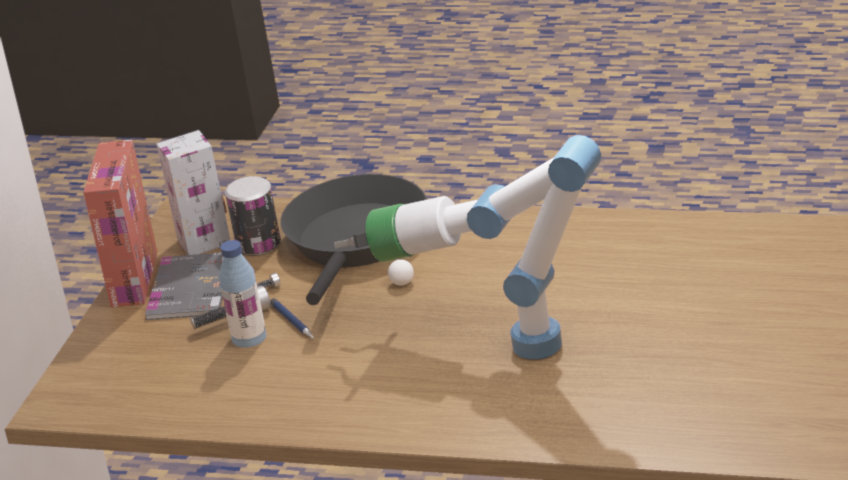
Point column 184, row 471 nearer to the lens than the pan located at column 341, row 220? Yes or no? No
The can located at column 253, row 215 nearer to the lens than point column 152, row 202? Yes or no? Yes
Point column 389, row 167 nearer to the lens than point column 274, row 241? Yes or no? No
What is the true 3D distance from the pan located at column 341, row 220 to the can located at column 253, row 215, in cm? Number only. 17
depth of the box located at column 194, row 193
Report lengths in cm. Number only. 387
